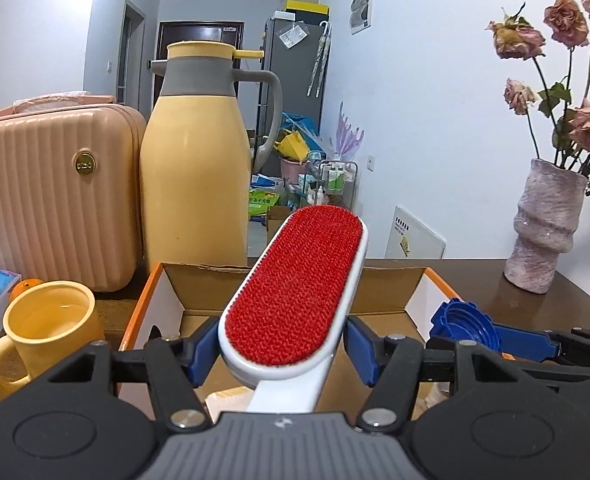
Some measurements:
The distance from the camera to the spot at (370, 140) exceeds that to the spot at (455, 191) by 714 mm.
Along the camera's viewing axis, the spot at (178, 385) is 72 mm out.
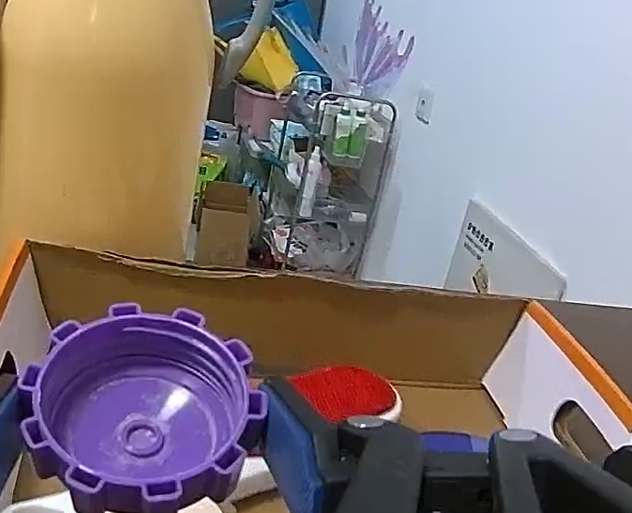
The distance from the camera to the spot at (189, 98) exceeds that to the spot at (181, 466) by 271 mm.
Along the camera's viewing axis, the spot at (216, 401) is 153 mm out.
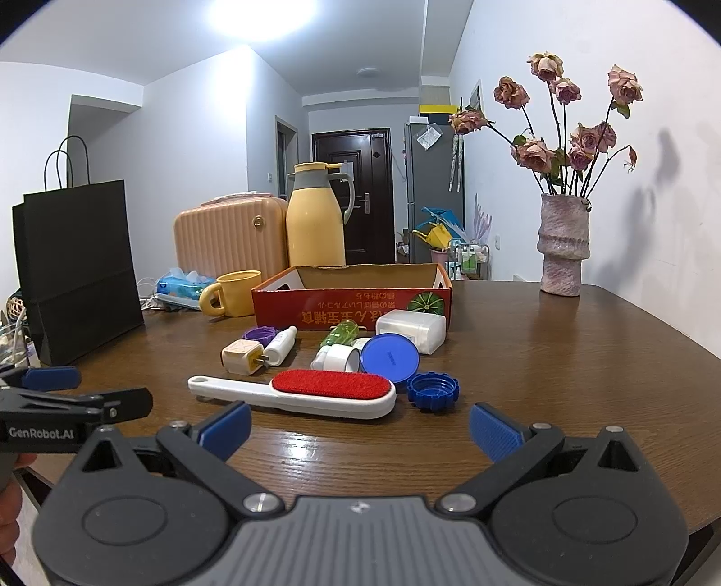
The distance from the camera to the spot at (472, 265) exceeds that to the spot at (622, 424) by 1860 mm.
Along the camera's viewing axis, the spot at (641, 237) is 576 mm out.
